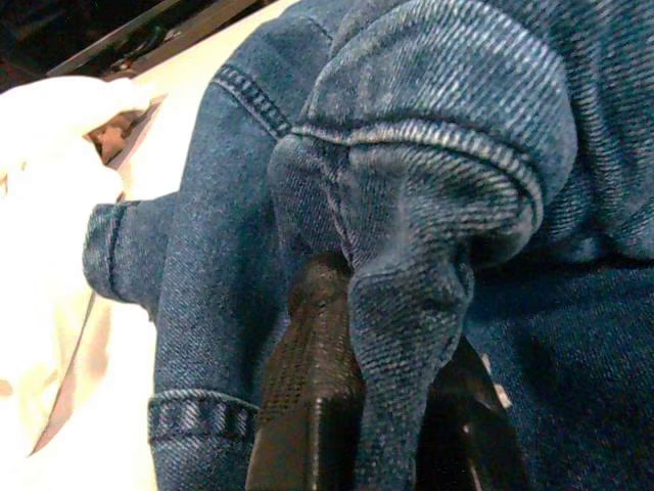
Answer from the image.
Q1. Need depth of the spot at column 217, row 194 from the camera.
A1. Roughly 112 mm

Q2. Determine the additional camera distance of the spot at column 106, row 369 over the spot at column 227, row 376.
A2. Roughly 130 mm

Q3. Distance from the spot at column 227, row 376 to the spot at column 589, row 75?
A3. Roughly 89 mm

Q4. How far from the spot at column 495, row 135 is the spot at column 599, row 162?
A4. Roughly 27 mm

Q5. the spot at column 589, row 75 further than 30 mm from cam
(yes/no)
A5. Yes

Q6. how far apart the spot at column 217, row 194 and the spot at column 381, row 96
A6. Roughly 64 mm

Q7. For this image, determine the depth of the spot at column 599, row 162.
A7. Roughly 68 mm

